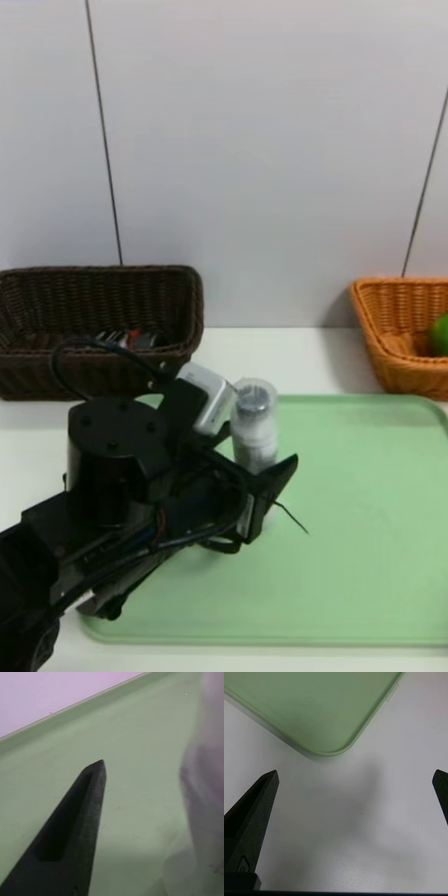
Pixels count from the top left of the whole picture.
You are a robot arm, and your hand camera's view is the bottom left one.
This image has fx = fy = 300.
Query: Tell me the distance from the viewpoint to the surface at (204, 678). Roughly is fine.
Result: Looks like 25 centimetres.
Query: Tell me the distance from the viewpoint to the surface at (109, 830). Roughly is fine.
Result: Looks like 17 centimetres.
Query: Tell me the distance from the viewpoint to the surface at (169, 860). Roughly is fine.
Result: Looks like 15 centimetres.
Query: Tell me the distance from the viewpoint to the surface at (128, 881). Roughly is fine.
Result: Looks like 16 centimetres.
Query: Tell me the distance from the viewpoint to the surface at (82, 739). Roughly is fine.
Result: Looks like 21 centimetres.
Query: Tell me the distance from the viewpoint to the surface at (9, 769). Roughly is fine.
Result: Looks like 20 centimetres.
